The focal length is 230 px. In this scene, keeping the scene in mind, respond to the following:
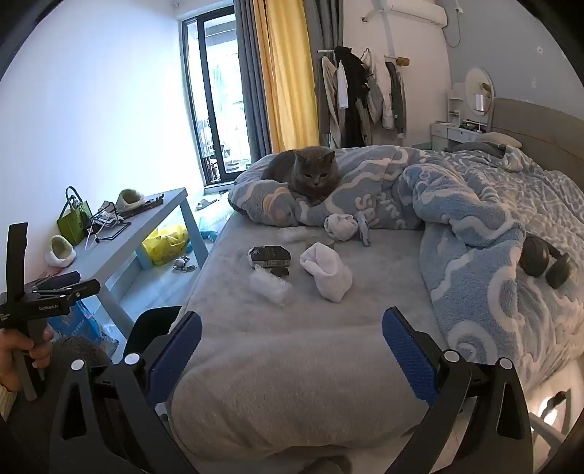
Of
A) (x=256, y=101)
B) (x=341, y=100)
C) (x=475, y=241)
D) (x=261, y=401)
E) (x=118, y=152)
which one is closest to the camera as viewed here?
(x=261, y=401)

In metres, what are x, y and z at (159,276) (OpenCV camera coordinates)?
(-0.791, 0.181, 1.177)

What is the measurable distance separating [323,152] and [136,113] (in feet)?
5.27

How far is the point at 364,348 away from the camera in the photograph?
9.67 inches

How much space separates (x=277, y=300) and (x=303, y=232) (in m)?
0.21

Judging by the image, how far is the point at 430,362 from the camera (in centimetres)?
6.2

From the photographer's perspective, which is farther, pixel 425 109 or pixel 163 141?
pixel 425 109

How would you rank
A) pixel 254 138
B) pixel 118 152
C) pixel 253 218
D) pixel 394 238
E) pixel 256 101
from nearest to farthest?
pixel 394 238, pixel 253 218, pixel 118 152, pixel 256 101, pixel 254 138

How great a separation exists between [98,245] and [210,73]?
2330 millimetres

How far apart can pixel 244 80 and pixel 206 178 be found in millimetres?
1250

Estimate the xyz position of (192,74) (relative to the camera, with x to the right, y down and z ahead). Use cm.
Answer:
(-111.9, -195.1, 181.1)

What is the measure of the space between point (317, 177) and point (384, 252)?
0.23m

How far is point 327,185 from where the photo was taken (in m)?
0.52

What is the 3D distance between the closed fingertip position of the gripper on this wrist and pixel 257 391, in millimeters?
166

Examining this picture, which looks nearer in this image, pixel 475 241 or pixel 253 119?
pixel 475 241

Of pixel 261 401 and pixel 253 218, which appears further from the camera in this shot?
pixel 253 218

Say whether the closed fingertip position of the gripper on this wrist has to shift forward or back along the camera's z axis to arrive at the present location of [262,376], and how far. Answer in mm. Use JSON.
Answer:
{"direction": "forward", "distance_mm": 101}

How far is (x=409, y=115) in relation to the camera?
1879 millimetres

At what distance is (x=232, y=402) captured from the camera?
21.6cm

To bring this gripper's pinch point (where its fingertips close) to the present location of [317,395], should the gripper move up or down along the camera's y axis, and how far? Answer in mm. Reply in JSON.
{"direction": "down", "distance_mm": 131}

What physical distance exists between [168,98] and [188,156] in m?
0.69

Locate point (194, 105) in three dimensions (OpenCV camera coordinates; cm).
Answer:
(-109.2, -158.9, 200.3)

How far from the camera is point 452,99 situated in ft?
5.23

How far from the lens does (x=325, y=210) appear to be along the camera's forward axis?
51.0cm

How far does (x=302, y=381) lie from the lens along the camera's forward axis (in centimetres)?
22.2

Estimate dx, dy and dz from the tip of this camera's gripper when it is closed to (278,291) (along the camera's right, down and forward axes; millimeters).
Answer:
(-19, 26, 176)

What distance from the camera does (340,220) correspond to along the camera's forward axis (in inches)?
18.27
